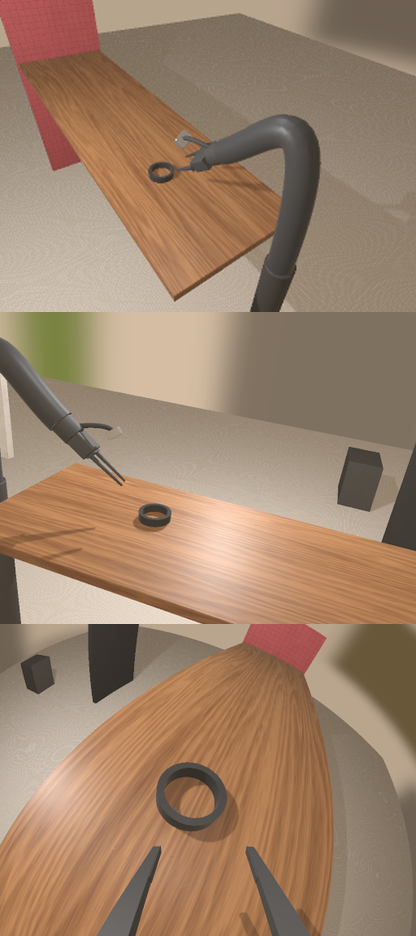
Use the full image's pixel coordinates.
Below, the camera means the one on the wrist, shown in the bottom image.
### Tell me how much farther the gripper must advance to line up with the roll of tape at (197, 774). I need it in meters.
0.161 meters.

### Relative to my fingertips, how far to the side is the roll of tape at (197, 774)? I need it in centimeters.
1.0 centimeters to the left.

